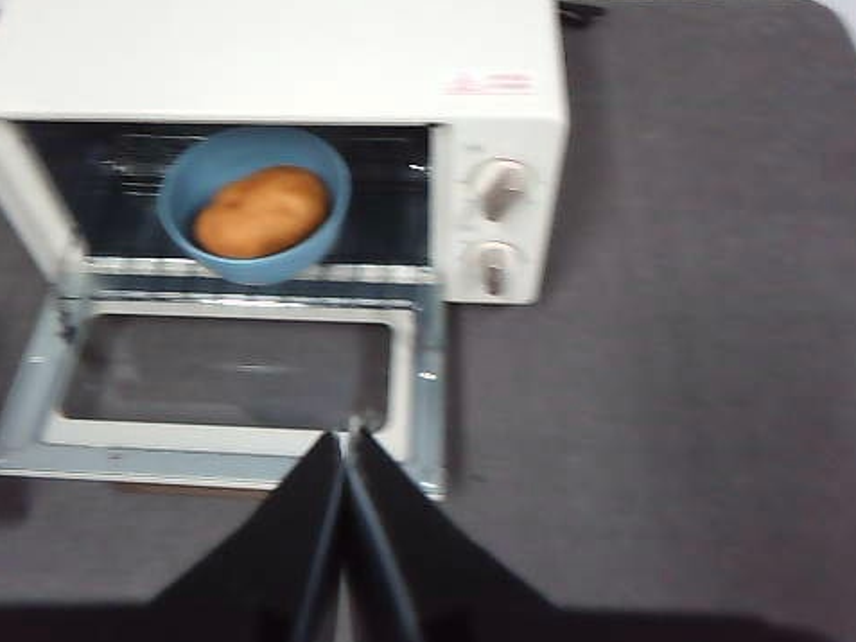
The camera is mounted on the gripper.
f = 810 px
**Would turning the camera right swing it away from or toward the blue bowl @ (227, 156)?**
away from

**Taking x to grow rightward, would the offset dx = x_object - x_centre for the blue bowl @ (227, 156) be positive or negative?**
negative

